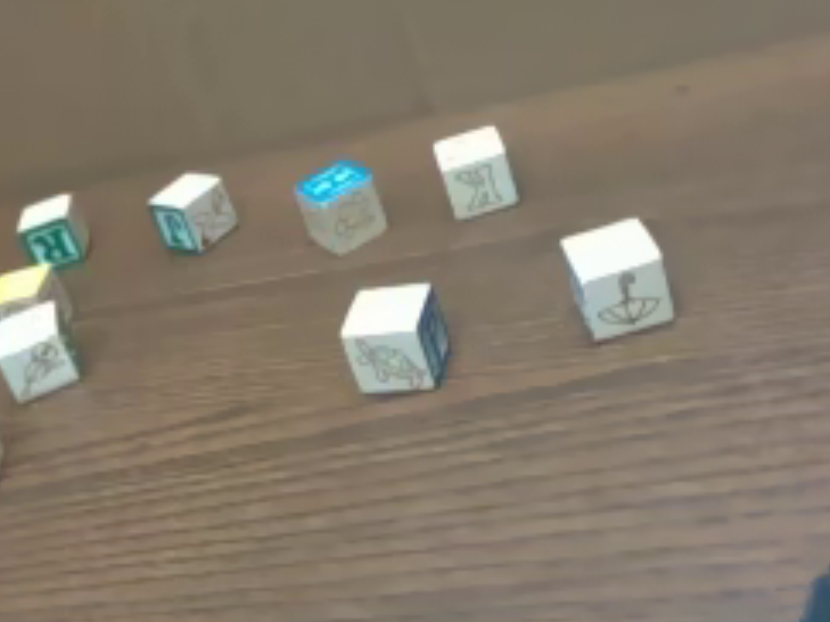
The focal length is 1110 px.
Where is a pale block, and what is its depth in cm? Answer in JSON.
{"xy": [613, 258], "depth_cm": 39.6}
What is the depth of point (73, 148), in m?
0.73
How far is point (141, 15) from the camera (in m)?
0.67
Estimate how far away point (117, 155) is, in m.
0.72
